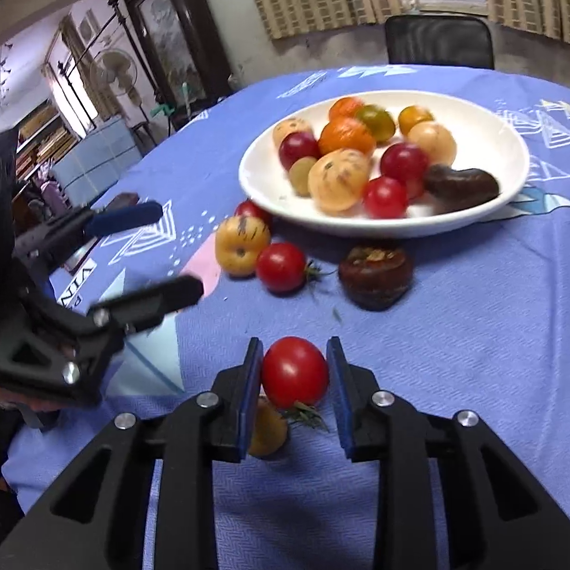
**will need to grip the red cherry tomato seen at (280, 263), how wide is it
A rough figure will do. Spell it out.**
three centimetres

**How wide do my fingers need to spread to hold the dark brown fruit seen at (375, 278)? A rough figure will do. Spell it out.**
four centimetres

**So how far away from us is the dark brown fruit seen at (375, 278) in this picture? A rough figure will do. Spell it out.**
fourteen centimetres

